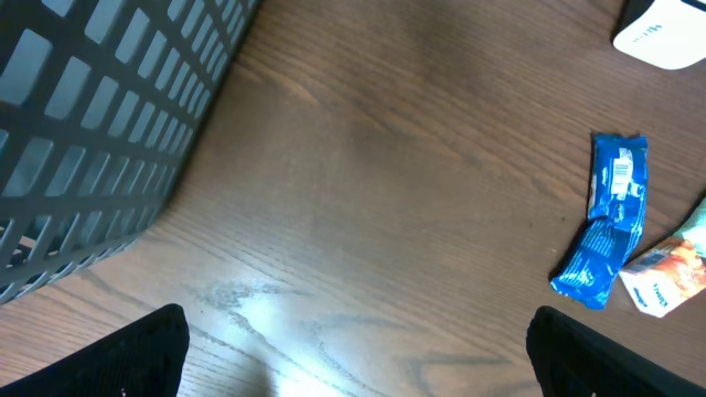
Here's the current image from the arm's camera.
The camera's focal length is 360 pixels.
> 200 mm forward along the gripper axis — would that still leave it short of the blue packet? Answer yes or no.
yes
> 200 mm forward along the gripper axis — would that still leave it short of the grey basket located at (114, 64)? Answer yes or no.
no
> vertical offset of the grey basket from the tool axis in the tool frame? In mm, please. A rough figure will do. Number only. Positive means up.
55
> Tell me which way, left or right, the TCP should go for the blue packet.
right
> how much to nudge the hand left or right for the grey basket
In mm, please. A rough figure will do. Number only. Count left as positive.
119
